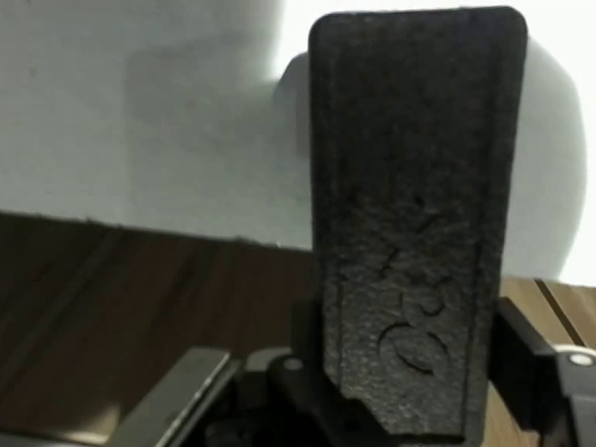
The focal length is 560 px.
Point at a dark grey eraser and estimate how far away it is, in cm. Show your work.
Position in the image: (415, 154)
Endpoints: (312, 233), (504, 230)
Size in pixels = √((504 - 312)² + (233 - 230)²) = 192 px
Actual size ≈ 4.9 cm
Depth = focal length × actual size / size in pixels = 560 × 4.9 / 192 = 14.3 cm
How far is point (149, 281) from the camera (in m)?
0.50
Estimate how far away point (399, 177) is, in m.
0.14
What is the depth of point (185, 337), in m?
0.43
